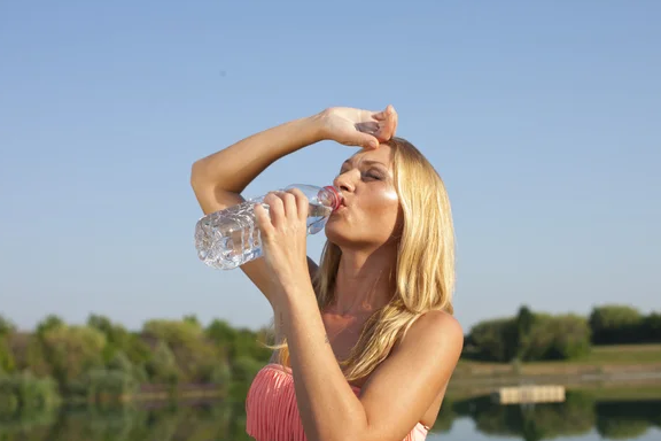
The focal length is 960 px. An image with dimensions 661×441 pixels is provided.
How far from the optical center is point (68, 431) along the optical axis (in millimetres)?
35413

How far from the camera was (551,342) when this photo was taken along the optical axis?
4843 cm

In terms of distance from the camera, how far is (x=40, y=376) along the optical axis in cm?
4603

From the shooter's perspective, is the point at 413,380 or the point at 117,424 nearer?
the point at 413,380

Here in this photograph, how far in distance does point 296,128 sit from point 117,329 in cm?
4806

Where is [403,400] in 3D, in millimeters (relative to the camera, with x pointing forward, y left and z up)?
(2595, -197, -486)

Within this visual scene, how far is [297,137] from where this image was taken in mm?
3489

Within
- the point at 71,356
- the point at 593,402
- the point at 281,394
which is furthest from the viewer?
the point at 71,356

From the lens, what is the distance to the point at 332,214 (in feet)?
9.99

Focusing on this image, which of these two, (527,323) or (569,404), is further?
(527,323)

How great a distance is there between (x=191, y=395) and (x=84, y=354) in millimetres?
7167

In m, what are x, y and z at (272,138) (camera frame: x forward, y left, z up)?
(3.52, 0.21, 0.30)

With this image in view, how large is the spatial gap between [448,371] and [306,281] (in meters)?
0.53

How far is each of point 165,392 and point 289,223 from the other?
47.9 m

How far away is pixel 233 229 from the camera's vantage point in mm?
3511

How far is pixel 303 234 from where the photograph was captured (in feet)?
8.54

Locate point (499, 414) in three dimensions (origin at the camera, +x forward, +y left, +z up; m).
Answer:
(36.24, -6.39, -7.30)

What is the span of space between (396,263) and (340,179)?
329 mm

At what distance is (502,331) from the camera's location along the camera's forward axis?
1786 inches

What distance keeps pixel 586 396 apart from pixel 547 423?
11435 millimetres

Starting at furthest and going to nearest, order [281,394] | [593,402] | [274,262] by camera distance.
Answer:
[593,402]
[281,394]
[274,262]

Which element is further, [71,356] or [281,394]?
[71,356]

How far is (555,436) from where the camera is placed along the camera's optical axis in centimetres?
2734
